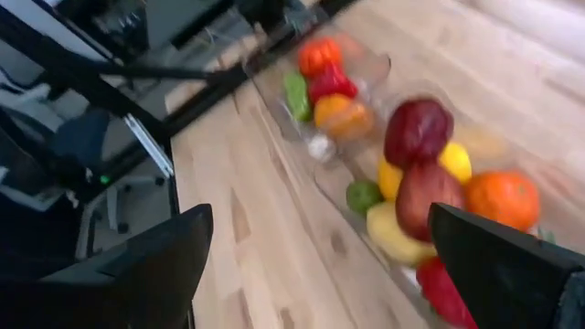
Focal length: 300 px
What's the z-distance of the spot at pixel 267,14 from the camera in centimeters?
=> ~59 cm.
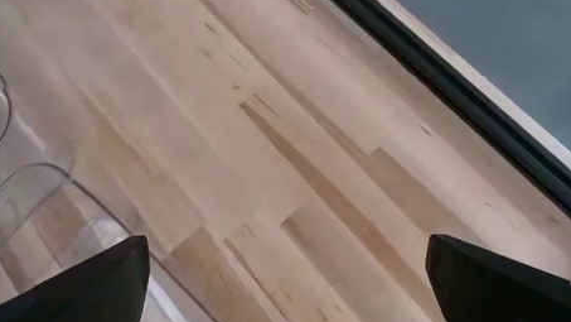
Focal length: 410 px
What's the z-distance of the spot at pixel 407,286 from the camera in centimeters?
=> ~34 cm.
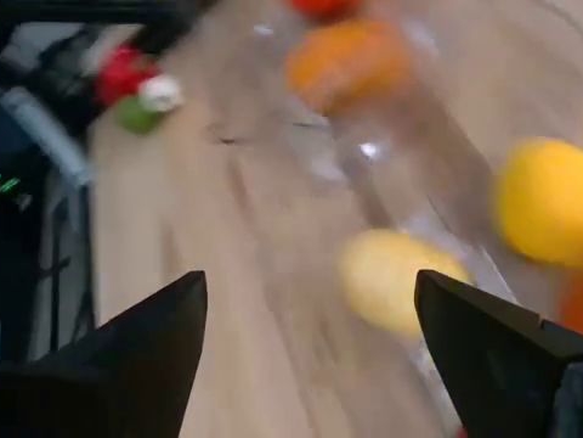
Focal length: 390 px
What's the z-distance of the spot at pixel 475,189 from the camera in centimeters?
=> ~26 cm.
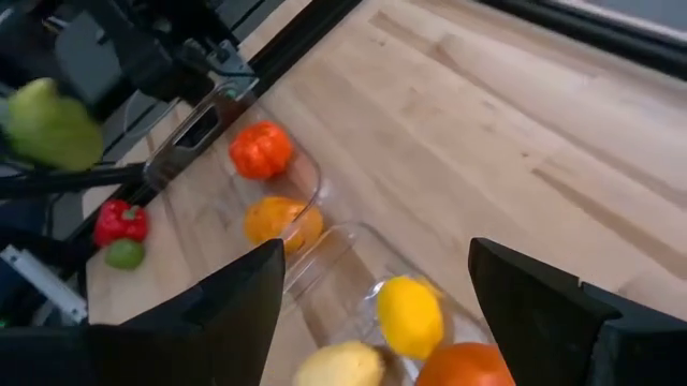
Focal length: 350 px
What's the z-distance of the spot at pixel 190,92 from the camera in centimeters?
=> ~52 cm.
